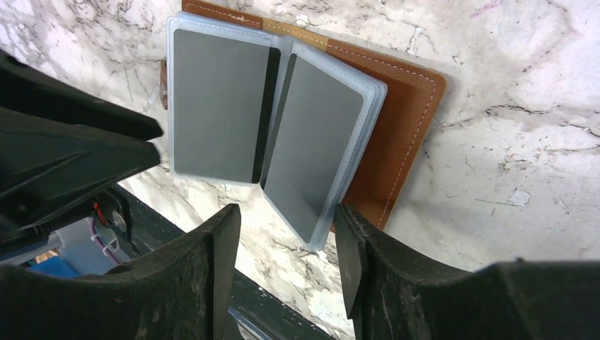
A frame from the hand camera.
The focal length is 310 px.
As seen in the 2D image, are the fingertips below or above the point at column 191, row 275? above
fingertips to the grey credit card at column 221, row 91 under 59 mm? no
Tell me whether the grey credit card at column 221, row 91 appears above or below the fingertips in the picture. above
